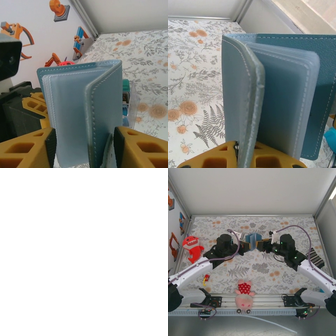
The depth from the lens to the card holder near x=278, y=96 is 3 inches.
